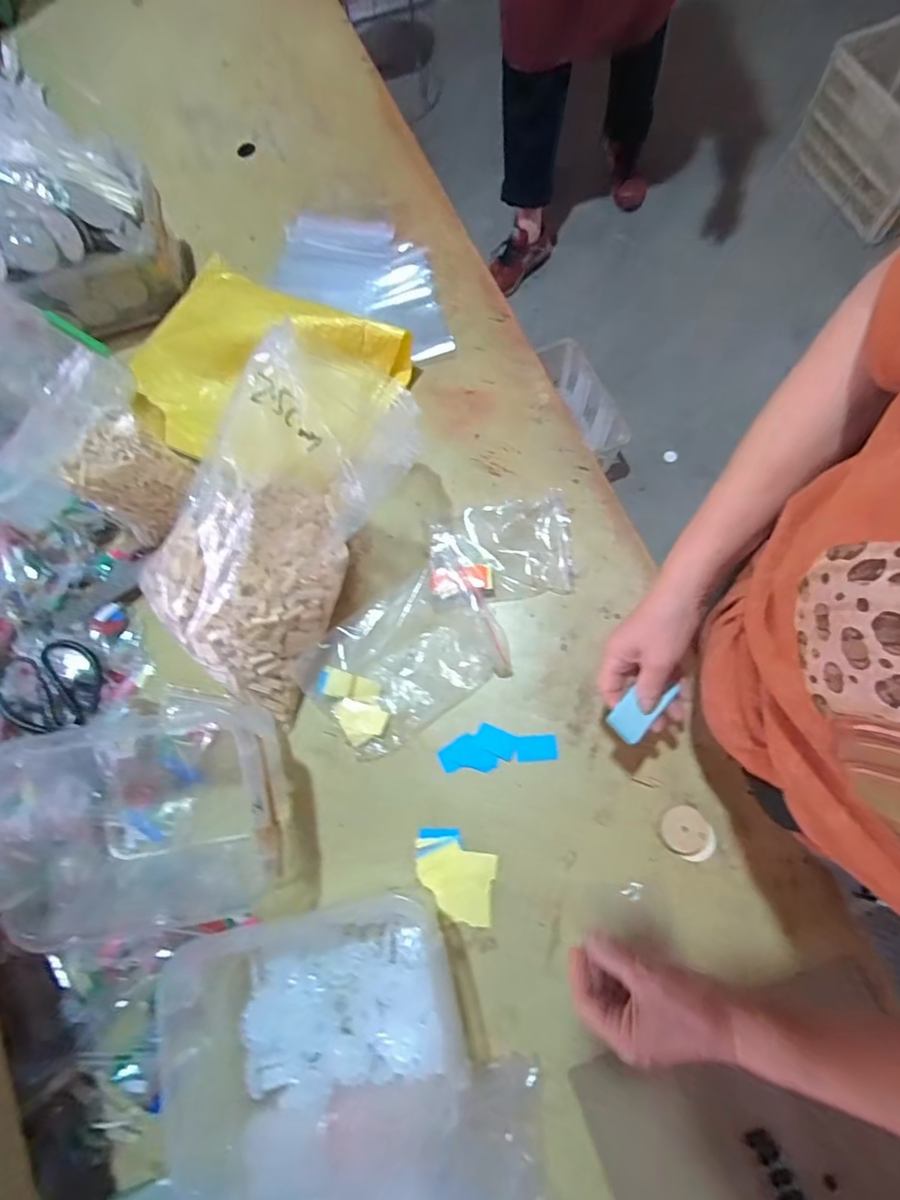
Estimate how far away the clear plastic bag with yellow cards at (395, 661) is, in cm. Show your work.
Endpoints: (324, 712), (488, 605)
Physical span: about 22.0 cm
Apparent span = sqrt((488 - 324)^2 + (712 - 605)^2) = 196 px
Focal length: about 530 px
Depth = focal length * physical span / apparent span = 530 * 22.0 / 196 = 59.5 cm
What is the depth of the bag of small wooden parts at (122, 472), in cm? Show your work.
Endpoints: (84, 439), (178, 515)
Physical span: about 14.4 cm
Apparent span = sqrt((178 - 84)^2 + (515 - 439)^2) = 121 px
Depth = focal length * physical span / apparent span = 530 * 14.4 / 121 = 63.1 cm
